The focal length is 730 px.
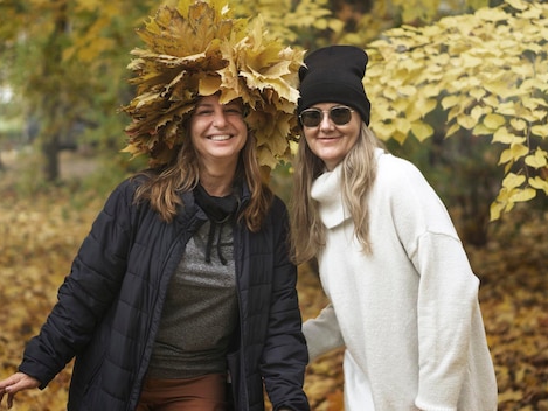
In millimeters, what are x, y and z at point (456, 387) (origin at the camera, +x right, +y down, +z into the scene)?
(576, 574, 2323)

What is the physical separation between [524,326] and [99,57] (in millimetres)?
4768

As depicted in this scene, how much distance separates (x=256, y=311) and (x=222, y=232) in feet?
1.03

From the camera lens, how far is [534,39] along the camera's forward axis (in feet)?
11.9

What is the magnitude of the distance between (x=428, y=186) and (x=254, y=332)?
2.69ft

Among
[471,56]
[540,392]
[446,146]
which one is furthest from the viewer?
[446,146]

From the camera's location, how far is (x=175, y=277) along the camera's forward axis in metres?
2.61

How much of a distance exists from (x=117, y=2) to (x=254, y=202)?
3.52 m

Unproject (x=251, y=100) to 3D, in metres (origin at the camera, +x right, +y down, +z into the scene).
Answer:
(-0.08, -0.37, 2.61)

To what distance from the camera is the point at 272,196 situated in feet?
9.32

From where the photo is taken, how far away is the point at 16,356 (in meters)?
5.41

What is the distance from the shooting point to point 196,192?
271 cm

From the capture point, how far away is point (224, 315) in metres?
2.68

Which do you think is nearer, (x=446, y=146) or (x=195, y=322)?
(x=195, y=322)

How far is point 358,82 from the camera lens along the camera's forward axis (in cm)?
264

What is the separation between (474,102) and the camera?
4.03 metres

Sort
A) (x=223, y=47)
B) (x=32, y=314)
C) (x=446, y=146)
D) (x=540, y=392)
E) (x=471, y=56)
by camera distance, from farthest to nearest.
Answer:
(x=446, y=146), (x=32, y=314), (x=540, y=392), (x=471, y=56), (x=223, y=47)

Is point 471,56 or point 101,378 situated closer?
point 101,378

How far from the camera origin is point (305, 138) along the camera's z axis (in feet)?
9.02

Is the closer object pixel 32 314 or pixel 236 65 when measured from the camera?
pixel 236 65

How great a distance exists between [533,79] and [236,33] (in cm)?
157

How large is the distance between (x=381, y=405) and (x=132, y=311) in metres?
0.92

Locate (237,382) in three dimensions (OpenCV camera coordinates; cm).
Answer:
(-13, 65, 270)
